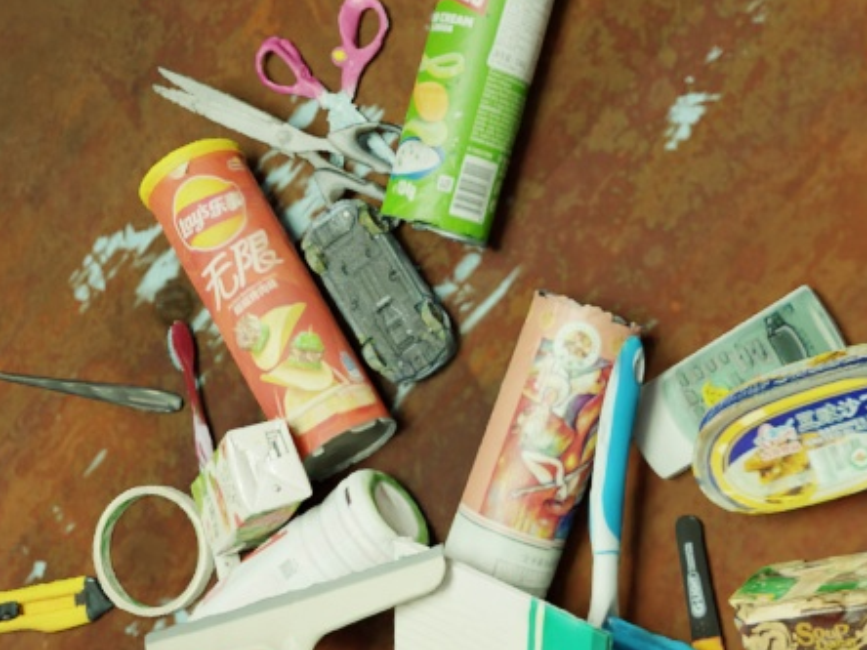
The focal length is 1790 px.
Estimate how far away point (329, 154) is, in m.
1.111
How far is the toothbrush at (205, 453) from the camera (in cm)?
116.9
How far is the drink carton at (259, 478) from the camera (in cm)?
110.3
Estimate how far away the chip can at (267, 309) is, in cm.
112.3
